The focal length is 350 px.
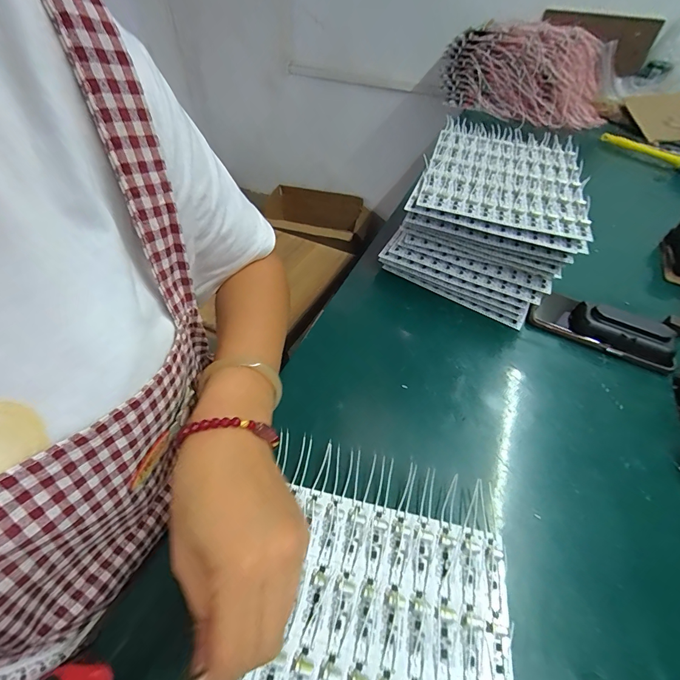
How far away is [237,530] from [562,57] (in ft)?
3.950

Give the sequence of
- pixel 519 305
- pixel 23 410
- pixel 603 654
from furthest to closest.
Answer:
pixel 519 305 → pixel 603 654 → pixel 23 410

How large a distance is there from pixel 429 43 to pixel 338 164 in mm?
608

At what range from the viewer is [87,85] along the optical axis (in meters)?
0.173

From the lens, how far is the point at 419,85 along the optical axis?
117.1 cm

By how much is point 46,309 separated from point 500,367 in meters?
0.405

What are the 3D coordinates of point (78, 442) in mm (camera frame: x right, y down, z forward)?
(-134, 53, 182)

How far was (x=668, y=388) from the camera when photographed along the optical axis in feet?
1.325

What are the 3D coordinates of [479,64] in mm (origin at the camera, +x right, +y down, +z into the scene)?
(370, -728, 936)

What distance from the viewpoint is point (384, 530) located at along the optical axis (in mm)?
281

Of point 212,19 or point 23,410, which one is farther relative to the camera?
point 212,19

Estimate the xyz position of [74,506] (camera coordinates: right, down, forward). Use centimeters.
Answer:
(-14.4, 9.0, 19.2)

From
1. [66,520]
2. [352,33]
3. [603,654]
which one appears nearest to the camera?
[66,520]

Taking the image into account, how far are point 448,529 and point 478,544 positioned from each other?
0.024 metres

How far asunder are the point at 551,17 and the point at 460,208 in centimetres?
97.5

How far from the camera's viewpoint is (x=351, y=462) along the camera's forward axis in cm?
31.3

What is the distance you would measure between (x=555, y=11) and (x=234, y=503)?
53.59 inches

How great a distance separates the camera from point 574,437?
0.348m

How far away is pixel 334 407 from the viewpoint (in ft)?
1.155

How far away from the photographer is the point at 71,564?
21.9 centimetres

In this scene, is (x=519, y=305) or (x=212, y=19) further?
(x=212, y=19)

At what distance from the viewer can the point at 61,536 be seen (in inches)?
7.55

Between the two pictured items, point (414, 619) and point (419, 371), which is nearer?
point (414, 619)
